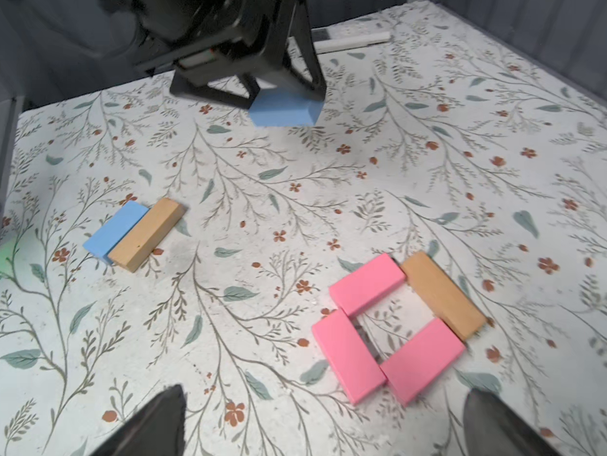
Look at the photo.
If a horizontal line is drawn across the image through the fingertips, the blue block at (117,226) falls above it.
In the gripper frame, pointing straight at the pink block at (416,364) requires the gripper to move down.
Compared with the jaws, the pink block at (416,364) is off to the right.
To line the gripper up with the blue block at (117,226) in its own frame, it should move 21 centimetres left and 6 centimetres down.
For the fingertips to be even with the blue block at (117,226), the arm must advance 22 centimetres.
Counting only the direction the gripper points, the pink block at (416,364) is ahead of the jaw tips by 11 centimetres.
